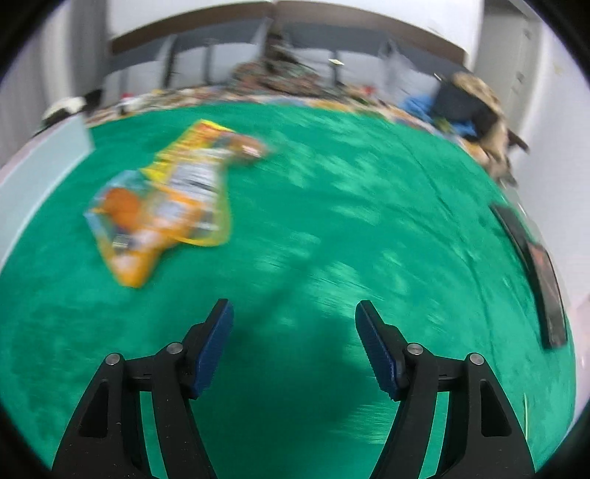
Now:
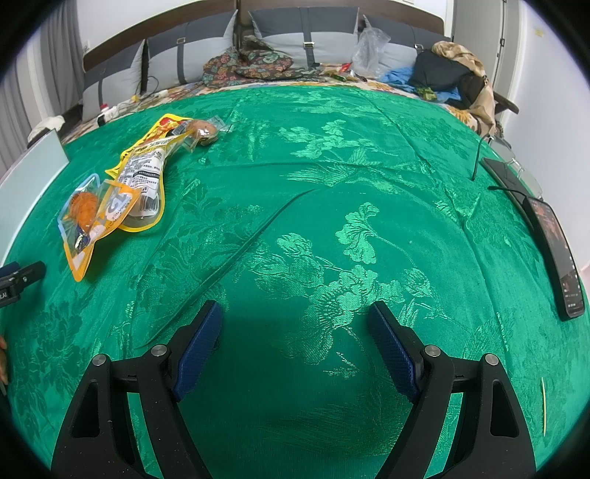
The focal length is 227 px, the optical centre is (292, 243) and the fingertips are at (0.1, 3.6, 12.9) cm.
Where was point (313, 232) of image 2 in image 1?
[350, 262]
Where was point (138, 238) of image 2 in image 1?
[186, 247]
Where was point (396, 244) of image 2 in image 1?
[420, 279]
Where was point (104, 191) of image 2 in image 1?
[145, 192]
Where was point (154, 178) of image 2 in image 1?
[211, 191]
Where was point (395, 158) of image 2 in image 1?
[418, 198]
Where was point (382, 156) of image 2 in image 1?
[408, 194]
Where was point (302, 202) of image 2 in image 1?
[341, 234]
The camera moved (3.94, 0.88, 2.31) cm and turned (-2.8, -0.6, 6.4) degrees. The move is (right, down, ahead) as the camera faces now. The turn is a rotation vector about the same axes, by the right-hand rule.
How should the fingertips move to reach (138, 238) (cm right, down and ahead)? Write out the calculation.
Match in image 1: (186, 247)
Lens distortion: too large to triangulate
Estimated depth ≈ 14.9 cm
Right of the camera ≈ -12.1 cm
Down from the camera ≈ -0.4 cm
From the fingertips = (right, down, depth) - fingertips = (-12.1, -0.4, 14.9) - (0.1, 3.6, 12.9) = (-12.2, -4.0, 2.0) cm
If I closed now, would that point be between the fingertips? no
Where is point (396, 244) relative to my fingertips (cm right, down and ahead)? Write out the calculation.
Match in image 1: (420, 279)
Lens distortion: too large to triangulate
Estimated depth ≈ 14.2 cm
Right of the camera ≈ 7.0 cm
Down from the camera ≈ 0.1 cm
From the fingertips = (right, down, depth) - fingertips = (7.0, 0.1, 14.2) - (0.1, 3.6, 12.9) = (6.9, -3.5, 1.3) cm
If I closed now, would that point be between the fingertips? no
